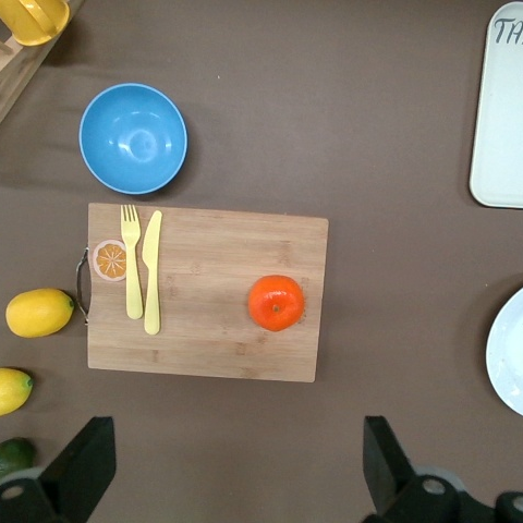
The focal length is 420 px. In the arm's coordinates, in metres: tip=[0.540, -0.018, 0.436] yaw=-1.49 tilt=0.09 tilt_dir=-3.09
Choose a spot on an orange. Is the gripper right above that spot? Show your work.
Orange: at (277, 300)
Where the gripper would land: (260, 257)
Offset right in the picture ≈ 0.020 m
Offset up in the picture ≈ -0.046 m
Picture right, in the arm's axes = (cos(yaw), sin(yaw)) = (cos(-1.49), sin(-1.49)) = (0.081, -0.997)
Picture up, in the arm's axes = (-sin(yaw), cos(yaw)) = (0.997, 0.081)
Move = offset right * picture right + offset up * picture up = 0.020 * (0.081, -0.997) + (-0.046) * (0.997, 0.081) = (-0.044, -0.024) m
Goal = tip + move = (0.540, -0.018) + (-0.044, -0.024) = (0.496, -0.042) m
Distance to move = sqrt((-0.044)^2 + (-0.024)^2) = 0.050 m
Lined up (within 0.02 m)? 0.050 >= 0.02, so no
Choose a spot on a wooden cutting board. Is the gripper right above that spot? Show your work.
Wooden cutting board: at (214, 251)
Where the gripper would land: (260, 257)
Offset right in the picture ≈ -0.064 m
Offset up in the picture ≈ 0.011 m
Picture right, in the arm's axes = (cos(yaw), sin(yaw)) = (cos(-1.49), sin(-1.49)) = (0.081, -0.997)
Picture up, in the arm's axes = (-sin(yaw), cos(yaw)) = (0.997, 0.081)
Move = offset right * picture right + offset up * picture up = -0.064 * (0.081, -0.997) + 0.011 * (0.997, 0.081) = (0.006, 0.065) m
Goal = tip + move = (0.540, -0.018) + (0.006, 0.065) = (0.546, 0.047) m
Distance to move = sqrt(0.006^2 + 0.065^2) = 0.065 m
Lined up (within 0.02 m)? 0.065 >= 0.02, so no
